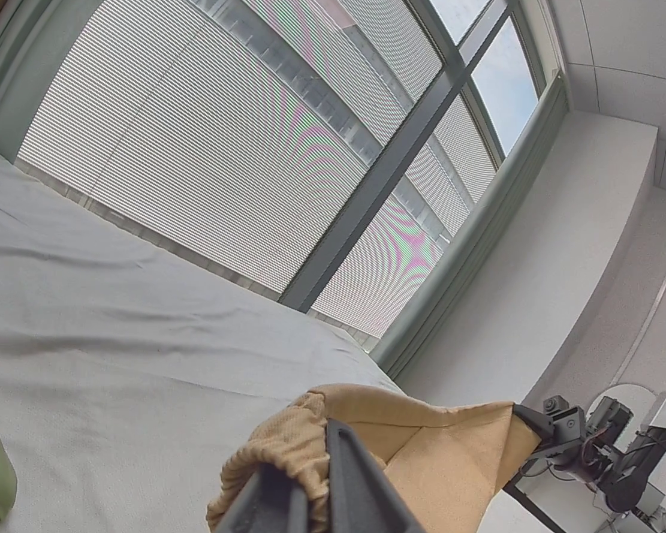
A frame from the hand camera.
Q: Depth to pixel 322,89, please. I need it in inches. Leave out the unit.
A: 49.8
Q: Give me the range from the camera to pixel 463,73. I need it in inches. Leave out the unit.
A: 59.2
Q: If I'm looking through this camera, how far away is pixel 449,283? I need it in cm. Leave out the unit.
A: 201.4
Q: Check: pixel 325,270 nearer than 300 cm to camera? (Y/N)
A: Y
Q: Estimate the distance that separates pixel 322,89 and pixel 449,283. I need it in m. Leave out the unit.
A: 1.431
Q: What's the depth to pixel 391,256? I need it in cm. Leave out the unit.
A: 183.6
